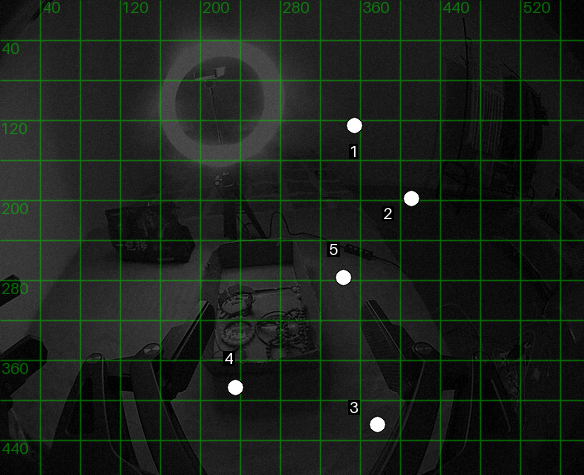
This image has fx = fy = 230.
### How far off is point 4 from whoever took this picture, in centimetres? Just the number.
26.6

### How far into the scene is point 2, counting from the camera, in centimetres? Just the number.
160.5

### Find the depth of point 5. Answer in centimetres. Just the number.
45.0

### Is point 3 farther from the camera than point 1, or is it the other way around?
point 1

